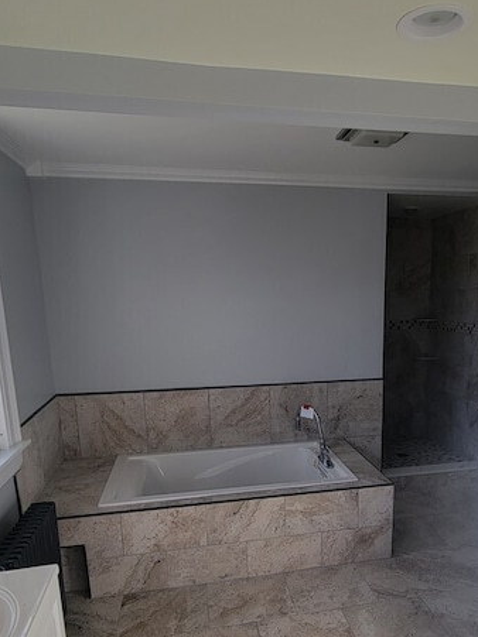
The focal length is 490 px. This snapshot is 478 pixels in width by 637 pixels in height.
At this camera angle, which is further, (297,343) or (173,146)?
(297,343)

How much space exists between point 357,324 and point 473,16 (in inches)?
112

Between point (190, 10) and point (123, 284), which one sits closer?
point (190, 10)

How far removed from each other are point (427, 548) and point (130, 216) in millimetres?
3033

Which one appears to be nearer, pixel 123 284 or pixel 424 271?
pixel 123 284

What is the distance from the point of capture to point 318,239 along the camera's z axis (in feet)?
12.5

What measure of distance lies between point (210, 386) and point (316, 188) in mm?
1674

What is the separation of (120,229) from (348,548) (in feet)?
8.65

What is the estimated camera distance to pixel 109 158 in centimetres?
344

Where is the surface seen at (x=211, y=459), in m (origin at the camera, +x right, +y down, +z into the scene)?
(-0.19, 1.06, 3.52)

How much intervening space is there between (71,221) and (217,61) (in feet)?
7.90

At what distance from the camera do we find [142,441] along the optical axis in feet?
11.9

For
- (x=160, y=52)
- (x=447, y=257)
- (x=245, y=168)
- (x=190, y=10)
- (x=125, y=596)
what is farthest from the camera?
(x=447, y=257)

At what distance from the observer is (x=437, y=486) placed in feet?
12.2

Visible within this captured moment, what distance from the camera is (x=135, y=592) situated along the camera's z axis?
2.68m

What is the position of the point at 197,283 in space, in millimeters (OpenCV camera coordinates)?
(-273, -215, 3726)

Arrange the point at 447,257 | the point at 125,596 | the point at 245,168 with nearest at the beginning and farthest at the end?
the point at 125,596 → the point at 245,168 → the point at 447,257

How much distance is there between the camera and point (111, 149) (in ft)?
10.6

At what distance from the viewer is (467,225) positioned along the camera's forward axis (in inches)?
176

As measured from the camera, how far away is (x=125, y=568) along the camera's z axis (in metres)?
2.68

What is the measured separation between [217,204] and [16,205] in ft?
4.13

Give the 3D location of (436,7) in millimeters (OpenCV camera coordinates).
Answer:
(425, -636, 1107)

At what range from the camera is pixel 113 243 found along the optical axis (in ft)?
12.0
